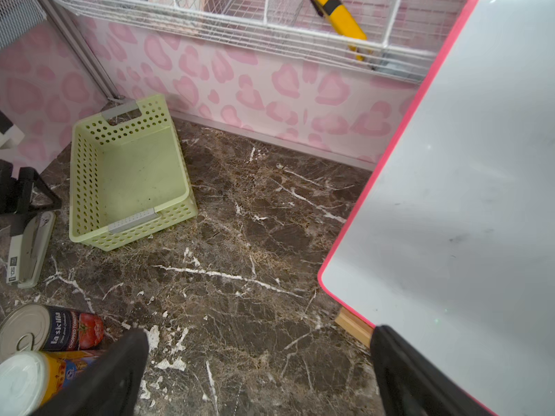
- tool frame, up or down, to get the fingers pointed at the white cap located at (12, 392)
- Down.
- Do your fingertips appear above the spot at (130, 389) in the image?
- Yes.
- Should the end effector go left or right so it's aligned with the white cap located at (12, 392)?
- Left.
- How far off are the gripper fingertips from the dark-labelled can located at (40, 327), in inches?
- Approx. 14.4 inches.
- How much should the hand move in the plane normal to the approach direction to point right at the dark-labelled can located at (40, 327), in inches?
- Left 11.2 inches and down 7.0 inches.
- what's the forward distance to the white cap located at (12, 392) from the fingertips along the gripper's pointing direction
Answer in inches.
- Approx. 2.8 inches.
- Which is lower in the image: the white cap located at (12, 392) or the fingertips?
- The white cap located at (12, 392).
